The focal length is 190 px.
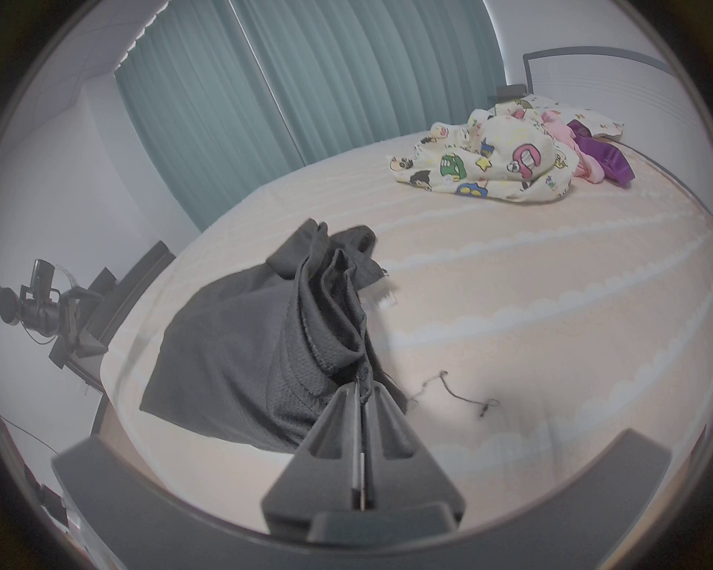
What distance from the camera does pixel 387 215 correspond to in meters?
0.252

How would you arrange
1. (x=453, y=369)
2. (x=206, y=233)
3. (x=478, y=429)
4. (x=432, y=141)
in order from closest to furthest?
(x=478, y=429), (x=453, y=369), (x=432, y=141), (x=206, y=233)

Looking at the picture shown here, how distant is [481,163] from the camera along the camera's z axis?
0.187 metres

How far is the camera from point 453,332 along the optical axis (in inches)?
4.52

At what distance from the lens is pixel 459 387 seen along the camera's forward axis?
90 mm

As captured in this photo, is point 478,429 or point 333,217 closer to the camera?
point 478,429

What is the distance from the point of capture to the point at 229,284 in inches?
8.66

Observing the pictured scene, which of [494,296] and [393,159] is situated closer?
[494,296]

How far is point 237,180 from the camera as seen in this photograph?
4.933 feet

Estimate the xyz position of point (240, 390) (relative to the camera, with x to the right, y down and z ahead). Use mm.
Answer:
(-80, 72, 111)

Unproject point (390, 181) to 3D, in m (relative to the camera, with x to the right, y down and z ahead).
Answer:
(0.068, -0.207, 0.353)

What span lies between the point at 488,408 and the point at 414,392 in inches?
1.62

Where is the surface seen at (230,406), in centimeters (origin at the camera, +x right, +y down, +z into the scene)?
(-8.7, 8.3, 10.5)

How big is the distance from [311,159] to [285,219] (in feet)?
4.386

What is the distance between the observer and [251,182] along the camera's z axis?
1517mm

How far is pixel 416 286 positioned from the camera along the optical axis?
0.151m

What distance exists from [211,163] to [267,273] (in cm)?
205.7

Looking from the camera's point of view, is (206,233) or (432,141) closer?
(432,141)

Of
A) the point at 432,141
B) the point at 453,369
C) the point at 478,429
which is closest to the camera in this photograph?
the point at 478,429

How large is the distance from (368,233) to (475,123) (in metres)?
0.236

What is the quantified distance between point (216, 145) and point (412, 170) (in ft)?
6.413

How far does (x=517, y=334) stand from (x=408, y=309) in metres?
0.076

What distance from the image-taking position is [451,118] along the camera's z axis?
1.041m
